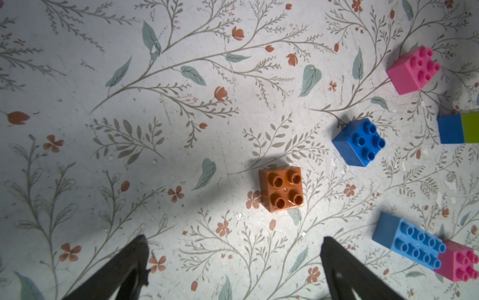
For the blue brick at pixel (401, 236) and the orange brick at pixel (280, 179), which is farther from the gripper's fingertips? the blue brick
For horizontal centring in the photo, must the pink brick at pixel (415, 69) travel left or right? left
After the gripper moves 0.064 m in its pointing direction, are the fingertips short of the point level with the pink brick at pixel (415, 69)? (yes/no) yes
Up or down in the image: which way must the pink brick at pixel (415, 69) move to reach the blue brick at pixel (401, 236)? down
